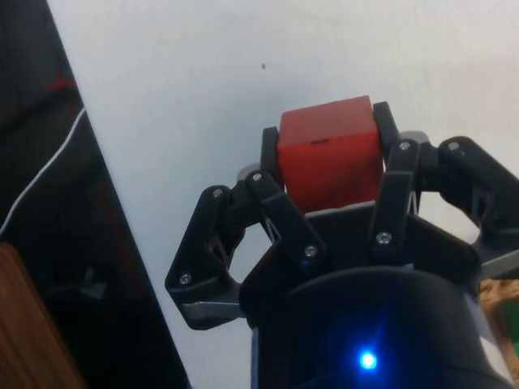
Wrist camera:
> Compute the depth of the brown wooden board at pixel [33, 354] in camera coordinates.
Along the camera's viewing axis, the brown wooden board at pixel [33, 354] is 27.5 inches out.
